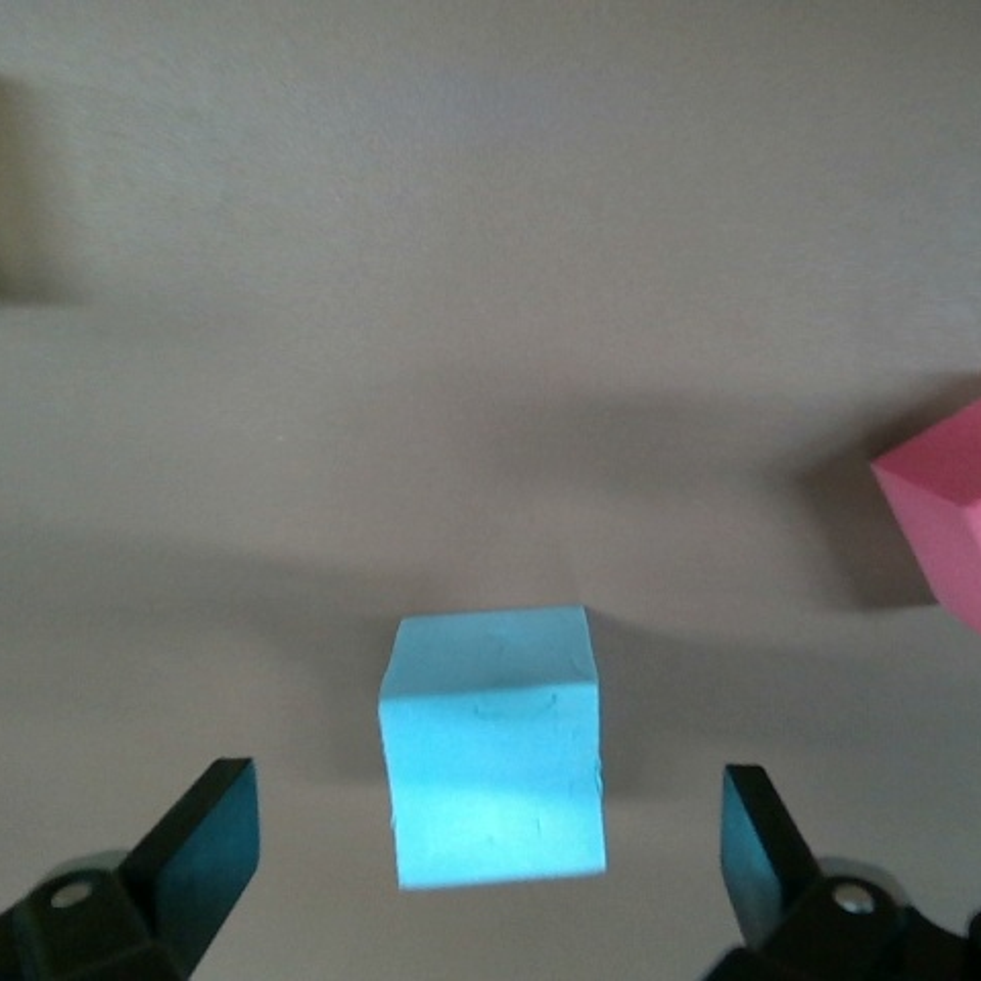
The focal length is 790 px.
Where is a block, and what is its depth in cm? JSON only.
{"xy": [487, 693], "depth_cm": 21.5}
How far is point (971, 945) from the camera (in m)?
0.10
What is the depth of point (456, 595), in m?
0.27
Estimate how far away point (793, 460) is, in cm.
26.0
